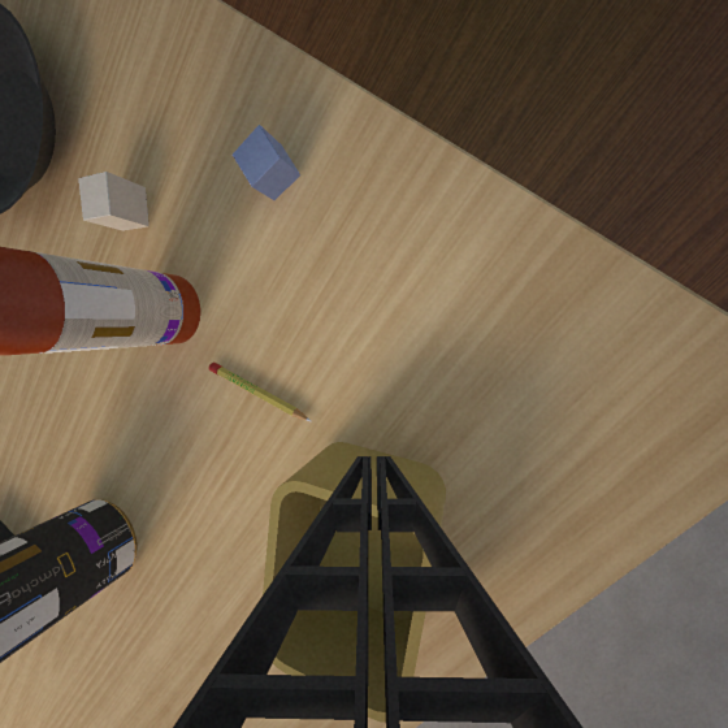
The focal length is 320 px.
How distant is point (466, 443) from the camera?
0.612 ft

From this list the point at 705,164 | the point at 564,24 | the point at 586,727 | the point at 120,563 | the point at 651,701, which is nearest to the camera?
the point at 120,563

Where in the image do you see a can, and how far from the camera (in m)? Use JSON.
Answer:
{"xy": [60, 568], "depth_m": 0.237}

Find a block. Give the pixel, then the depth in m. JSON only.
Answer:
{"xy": [113, 202], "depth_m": 0.219}

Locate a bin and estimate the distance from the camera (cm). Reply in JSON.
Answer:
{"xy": [337, 631], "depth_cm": 19.8}

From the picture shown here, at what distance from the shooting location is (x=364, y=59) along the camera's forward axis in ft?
3.496

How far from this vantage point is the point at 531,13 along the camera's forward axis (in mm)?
908

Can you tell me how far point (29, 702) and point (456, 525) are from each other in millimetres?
592

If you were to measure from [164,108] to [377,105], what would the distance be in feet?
0.520

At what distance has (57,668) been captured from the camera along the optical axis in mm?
361

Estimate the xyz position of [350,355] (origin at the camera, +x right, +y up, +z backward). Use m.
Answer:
(-0.009, 0.005, -0.203)

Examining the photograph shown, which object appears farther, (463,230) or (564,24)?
(564,24)

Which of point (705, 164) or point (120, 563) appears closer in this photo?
point (120, 563)

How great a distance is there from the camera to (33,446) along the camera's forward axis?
32.5 centimetres

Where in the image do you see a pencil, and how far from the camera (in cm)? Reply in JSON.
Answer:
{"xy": [258, 391], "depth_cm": 22.1}

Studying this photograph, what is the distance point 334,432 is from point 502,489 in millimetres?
106

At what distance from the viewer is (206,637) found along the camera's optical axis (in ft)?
0.907

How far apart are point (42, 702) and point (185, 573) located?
33.4 centimetres

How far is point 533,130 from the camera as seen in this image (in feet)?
3.080

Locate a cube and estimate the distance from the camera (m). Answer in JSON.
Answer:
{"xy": [265, 164], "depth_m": 0.181}

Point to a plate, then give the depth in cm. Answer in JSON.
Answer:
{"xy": [21, 115], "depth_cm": 26.8}

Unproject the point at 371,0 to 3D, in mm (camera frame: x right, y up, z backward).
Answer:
(23, 1169, -1038)

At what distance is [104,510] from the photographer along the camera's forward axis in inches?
11.08
